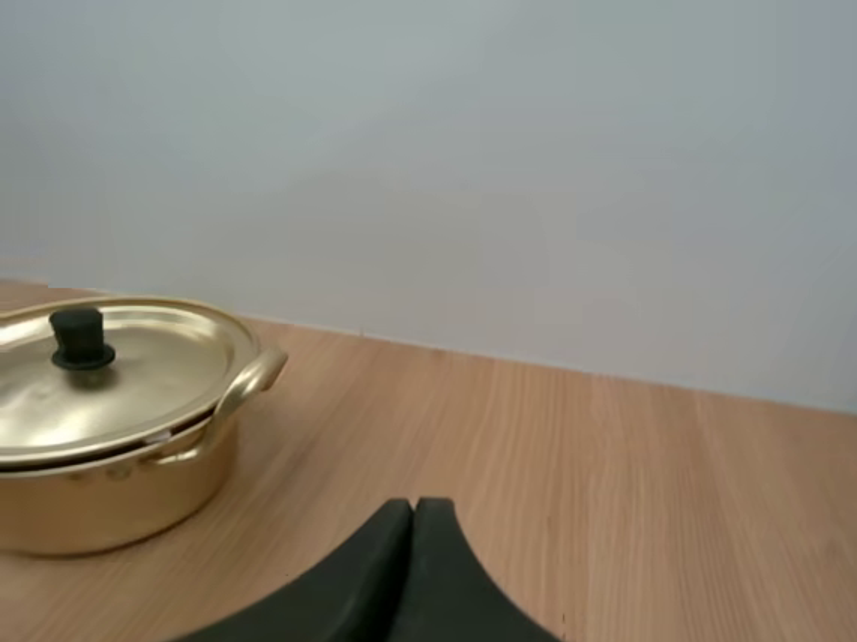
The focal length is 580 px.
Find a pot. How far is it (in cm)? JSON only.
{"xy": [125, 390], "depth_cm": 27.9}
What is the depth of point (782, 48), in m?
0.362
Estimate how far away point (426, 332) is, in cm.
50.0
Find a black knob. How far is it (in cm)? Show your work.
Position in the image: (78, 326)
Edge pixels: (80, 307), (85, 370)
Apparent size = √((85 - 80)² + (370 - 307)²) = 63 px
Physical size ≈ 3.1 cm
Depth = focal length × physical size / apparent size = 580 × 3.1 / 63 = 28.5 cm
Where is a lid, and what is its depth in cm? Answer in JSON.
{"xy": [101, 374], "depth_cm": 28.7}
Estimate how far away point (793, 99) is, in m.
0.375
